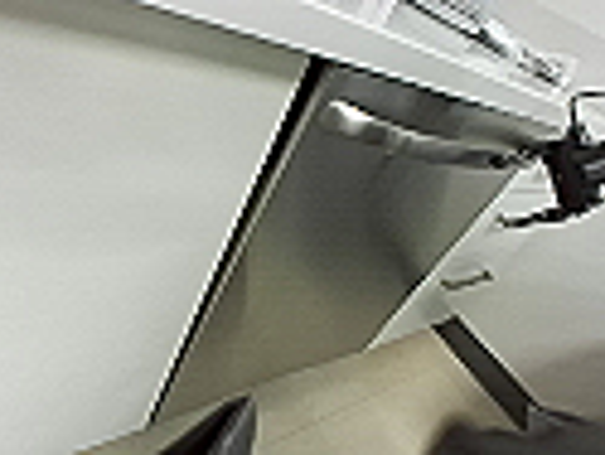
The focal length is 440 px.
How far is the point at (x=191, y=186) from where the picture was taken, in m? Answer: 0.470 metres
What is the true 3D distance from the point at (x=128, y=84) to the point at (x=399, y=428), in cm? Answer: 113.7 centimetres
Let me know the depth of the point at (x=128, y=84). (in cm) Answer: 36.5 centimetres
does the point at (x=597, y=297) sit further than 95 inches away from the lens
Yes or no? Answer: No
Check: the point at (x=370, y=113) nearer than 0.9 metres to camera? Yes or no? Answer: Yes
